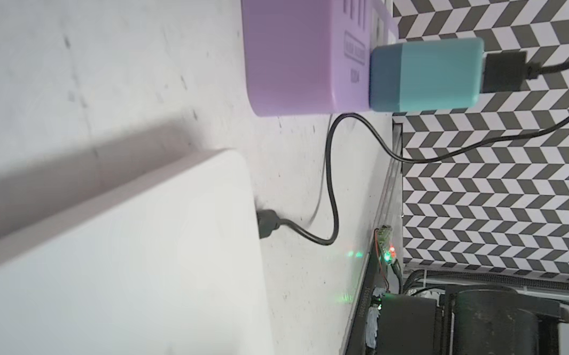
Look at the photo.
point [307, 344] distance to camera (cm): 19.5
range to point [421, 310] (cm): 31.1
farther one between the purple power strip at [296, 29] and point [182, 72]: purple power strip at [296, 29]
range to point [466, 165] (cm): 55.5
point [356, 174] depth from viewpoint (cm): 29.4
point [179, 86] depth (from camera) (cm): 8.8
